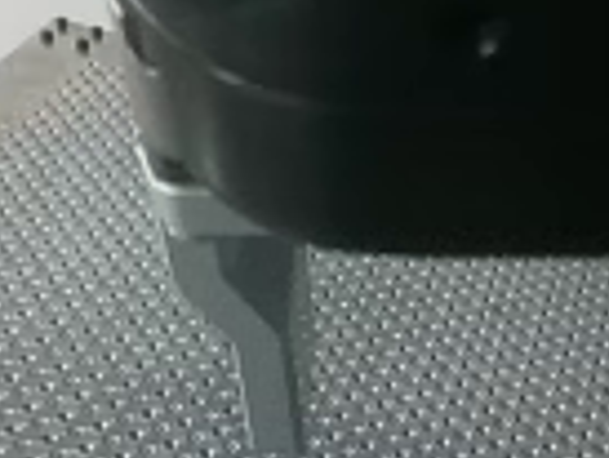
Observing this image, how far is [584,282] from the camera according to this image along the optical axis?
3.028 ft

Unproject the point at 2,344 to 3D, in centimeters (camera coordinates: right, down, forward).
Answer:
(-17.2, 6.7, 79.2)

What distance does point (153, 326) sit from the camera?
822mm

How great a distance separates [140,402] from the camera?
2.490 feet

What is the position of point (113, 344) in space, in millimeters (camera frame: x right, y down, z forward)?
(-112, 68, 803)

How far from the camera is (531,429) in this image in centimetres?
77.4

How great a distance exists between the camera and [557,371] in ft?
2.72

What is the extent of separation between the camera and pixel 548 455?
2.473 ft

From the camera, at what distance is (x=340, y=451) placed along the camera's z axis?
2.422ft

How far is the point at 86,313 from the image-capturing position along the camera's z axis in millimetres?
827

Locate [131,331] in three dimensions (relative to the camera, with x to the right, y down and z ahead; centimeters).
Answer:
(-10.3, 6.1, 81.7)

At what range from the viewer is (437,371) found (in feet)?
2.67
